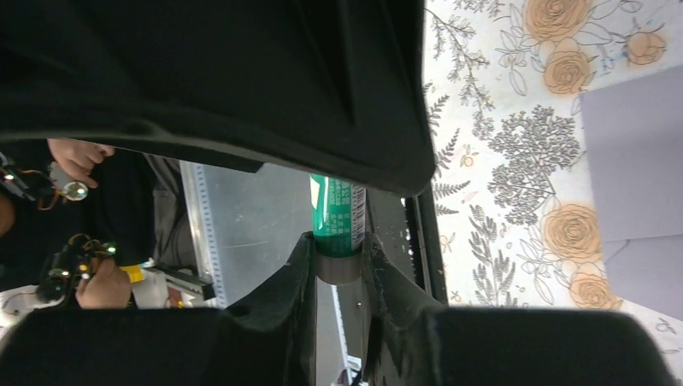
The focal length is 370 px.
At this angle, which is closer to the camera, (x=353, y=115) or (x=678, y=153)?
(x=353, y=115)

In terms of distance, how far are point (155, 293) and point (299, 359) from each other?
0.982 meters

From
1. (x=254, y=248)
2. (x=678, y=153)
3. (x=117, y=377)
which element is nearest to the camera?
(x=117, y=377)

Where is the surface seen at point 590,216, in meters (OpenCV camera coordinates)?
(0.161, 0.015, 0.237)

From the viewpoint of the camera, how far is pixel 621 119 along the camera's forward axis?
8.56 inches

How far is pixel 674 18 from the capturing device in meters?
0.196

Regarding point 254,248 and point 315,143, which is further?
point 254,248

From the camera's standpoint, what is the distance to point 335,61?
0.069 m

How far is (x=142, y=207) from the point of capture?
3.360 ft

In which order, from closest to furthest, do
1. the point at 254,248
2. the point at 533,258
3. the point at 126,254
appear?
1. the point at 533,258
2. the point at 254,248
3. the point at 126,254

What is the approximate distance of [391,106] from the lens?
0.084 m

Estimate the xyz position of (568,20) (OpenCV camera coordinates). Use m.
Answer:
(0.143, -0.109, 0.231)

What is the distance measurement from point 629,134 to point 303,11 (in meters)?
0.232

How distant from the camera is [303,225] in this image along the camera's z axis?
0.473 metres

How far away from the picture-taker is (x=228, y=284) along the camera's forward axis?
67.8 centimetres

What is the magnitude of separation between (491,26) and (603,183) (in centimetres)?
13.3

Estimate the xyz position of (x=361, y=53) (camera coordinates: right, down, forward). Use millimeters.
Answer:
(4, -28, 74)

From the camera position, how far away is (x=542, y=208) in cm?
25.8

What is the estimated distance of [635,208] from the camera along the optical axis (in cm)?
21.6

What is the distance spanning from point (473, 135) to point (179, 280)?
76.2 centimetres

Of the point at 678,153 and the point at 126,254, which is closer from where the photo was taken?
the point at 678,153

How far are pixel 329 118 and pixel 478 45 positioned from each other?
0.249 metres

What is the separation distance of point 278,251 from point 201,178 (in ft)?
0.899
